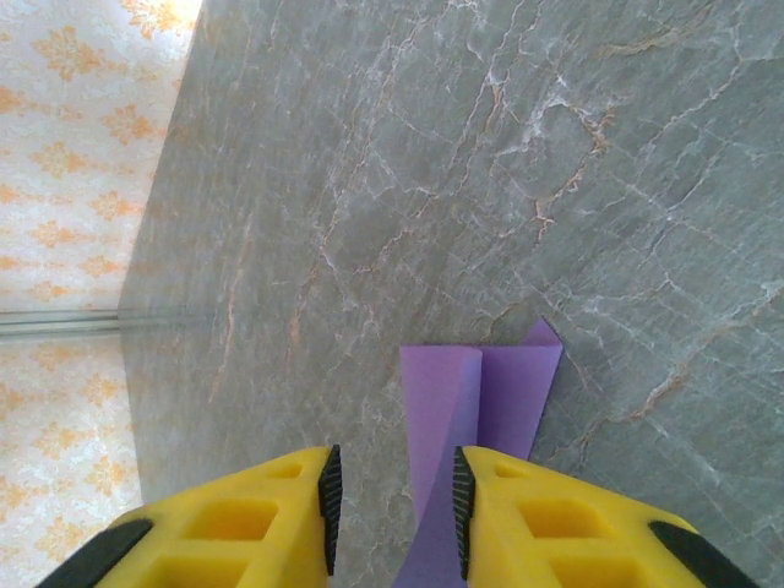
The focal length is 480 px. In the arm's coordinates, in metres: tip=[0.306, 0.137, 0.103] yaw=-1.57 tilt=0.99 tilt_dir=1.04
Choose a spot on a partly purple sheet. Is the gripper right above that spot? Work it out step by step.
Partly purple sheet: at (469, 395)
Spot straight below the gripper: (625, 402)
Offset right in the image ≈ -0.056 m
Offset up in the image ≈ -0.006 m
Image right, in the arm's axes = (cos(yaw), sin(yaw)) = (cos(-1.57), sin(-1.57)) = (0.001, -1.000)
Image up, in the arm's axes = (-sin(yaw), cos(yaw)) = (1.000, 0.001)
Move = offset right × image right + offset up × image up = -0.056 × (0.001, -1.000) + (-0.006) × (1.000, 0.001) = (-0.006, 0.056) m
Target = tip + move = (0.306, 0.137) + (-0.006, 0.056) = (0.300, 0.193) m
Length of the move = √((-0.006)² + 0.056²) = 0.056 m
Lined up (within 0.02 m)? 0.056 ≥ 0.02, so no
